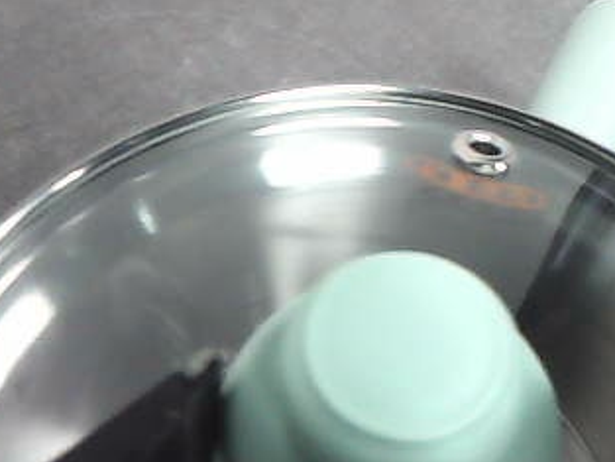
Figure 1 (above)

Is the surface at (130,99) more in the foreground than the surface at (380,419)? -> No
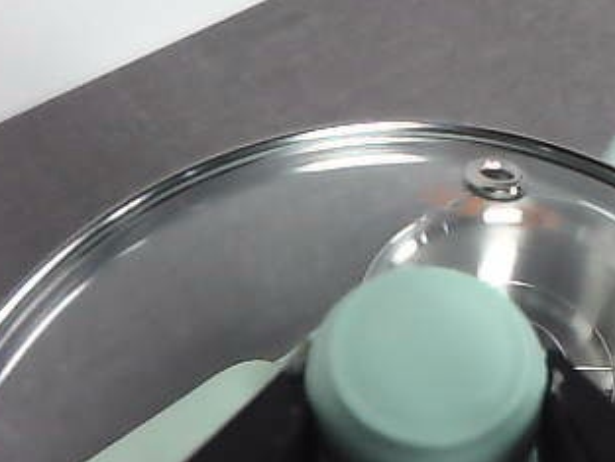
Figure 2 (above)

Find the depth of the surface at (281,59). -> 28.3 inches
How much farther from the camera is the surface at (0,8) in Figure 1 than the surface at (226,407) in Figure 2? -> 9.0 inches
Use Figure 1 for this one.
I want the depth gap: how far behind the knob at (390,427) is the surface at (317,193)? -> 2.9 inches
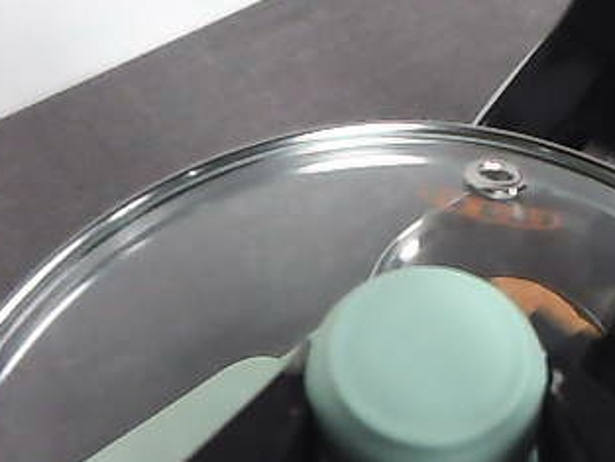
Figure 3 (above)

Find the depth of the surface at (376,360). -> 4.3 inches
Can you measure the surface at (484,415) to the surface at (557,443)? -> 0.4 inches
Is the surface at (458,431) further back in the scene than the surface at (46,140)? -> No
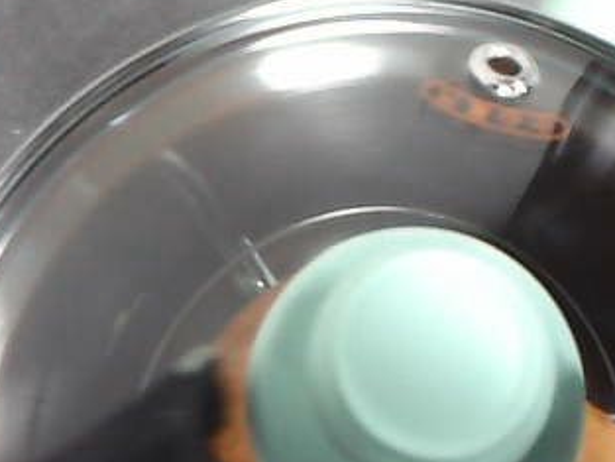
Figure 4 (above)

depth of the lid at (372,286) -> 4.4 inches
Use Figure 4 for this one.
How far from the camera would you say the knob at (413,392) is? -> 4.2 inches
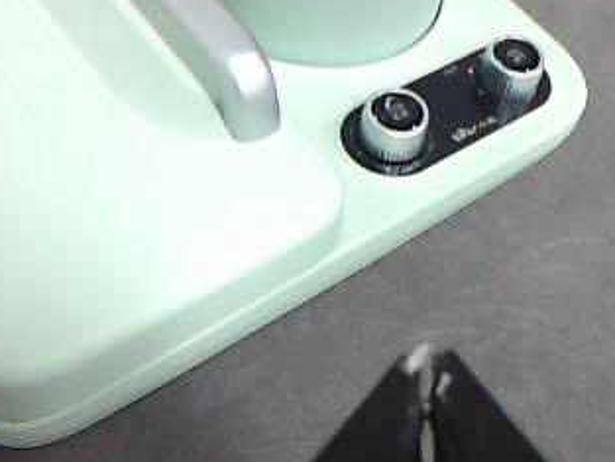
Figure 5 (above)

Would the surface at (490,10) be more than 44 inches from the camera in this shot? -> No
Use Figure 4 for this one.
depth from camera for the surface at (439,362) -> 4.3 inches
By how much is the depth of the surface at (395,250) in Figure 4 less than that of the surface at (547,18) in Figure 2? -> 24.2 inches
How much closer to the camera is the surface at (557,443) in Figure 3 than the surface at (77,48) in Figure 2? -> 23.2 inches
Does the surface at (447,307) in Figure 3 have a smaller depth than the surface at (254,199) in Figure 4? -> Yes
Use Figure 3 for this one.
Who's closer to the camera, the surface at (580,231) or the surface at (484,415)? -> The surface at (484,415)
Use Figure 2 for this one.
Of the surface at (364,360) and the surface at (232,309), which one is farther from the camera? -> The surface at (232,309)
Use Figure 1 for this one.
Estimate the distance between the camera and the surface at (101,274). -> 6.7 inches
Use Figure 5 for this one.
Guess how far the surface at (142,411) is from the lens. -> 16.4 inches
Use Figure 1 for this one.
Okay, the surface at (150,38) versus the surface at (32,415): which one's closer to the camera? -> The surface at (32,415)
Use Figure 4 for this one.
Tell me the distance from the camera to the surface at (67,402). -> 6.4 inches
